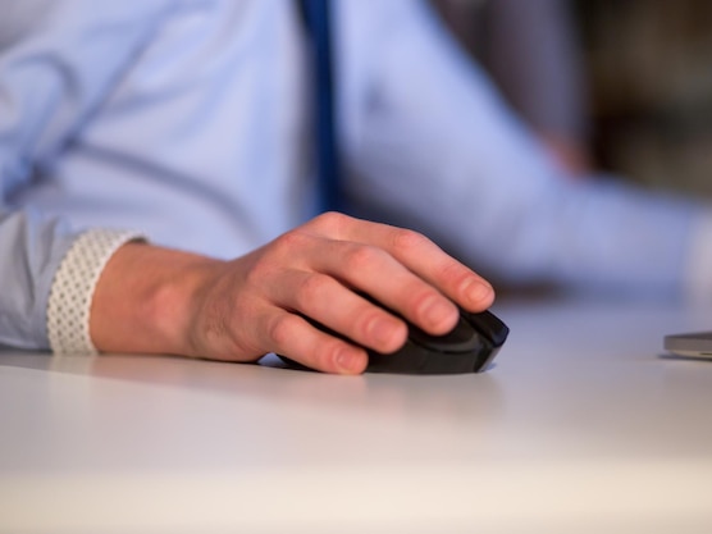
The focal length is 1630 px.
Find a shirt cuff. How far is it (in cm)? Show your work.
Position in the image: (80, 288)
Endpoints: (55, 352), (103, 228)
Apparent span = sqrt((103 - 55)^2 + (352 - 228)^2) = 133 px
Actual span: about 6.7 cm
Depth = focal length * actual span / apparent span = 1630 * 6.7 / 133 = 82.1 cm
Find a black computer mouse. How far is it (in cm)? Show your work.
Position in the image: (441, 350)
Endpoints: (287, 363), (505, 337)
Apparent span = sqrt((505 - 287)^2 + (363 - 337)^2) = 220 px
Actual span: about 9.5 cm
Depth = focal length * actual span / apparent span = 1630 * 9.5 / 220 = 70.4 cm
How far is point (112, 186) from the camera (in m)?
1.05
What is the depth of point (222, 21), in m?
1.09
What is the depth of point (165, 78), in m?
1.05
